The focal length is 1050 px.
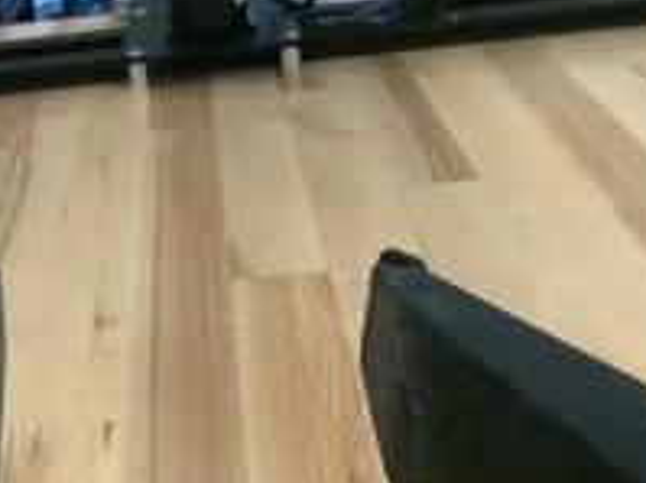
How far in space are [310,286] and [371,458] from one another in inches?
4.59

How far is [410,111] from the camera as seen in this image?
66.5cm

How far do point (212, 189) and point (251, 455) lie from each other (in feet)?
0.726

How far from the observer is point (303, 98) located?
2.265 feet

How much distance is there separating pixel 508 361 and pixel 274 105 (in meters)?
0.604

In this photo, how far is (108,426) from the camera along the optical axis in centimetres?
39.7

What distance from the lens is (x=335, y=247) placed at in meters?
0.516

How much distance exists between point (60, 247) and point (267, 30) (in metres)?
0.294

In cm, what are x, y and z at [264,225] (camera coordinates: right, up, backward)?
(-3.1, 0.8, -53.9)

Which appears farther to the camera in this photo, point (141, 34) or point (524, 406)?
point (141, 34)

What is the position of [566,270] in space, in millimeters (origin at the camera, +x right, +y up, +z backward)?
(100, -11, -490)

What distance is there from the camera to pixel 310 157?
0.611 m

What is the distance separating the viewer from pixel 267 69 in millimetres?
747

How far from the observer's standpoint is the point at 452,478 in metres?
0.092

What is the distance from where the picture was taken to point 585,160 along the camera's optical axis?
59.2 cm

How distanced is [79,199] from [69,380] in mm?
174

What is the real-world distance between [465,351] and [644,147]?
1.765ft

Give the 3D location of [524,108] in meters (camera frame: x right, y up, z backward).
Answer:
(0.115, 0.080, -0.661)

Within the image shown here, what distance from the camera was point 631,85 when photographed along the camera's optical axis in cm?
68.5
